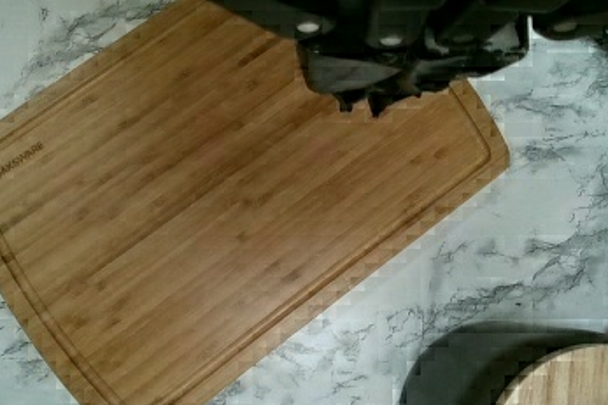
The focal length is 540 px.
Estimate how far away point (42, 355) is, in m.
0.43
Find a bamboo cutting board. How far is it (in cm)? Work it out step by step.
Pixel: (221, 214)
Endpoints: (126, 33), (318, 311)
Apparent span = sqrt((318 - 126)**2 + (311 - 33)**2) = 338 px
True span ~ 29.6 cm
Depth = focal length * true span / apparent span = 540 * 29.6 / 338 = 47.3 cm
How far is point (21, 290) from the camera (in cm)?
44.4
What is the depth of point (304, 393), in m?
0.44
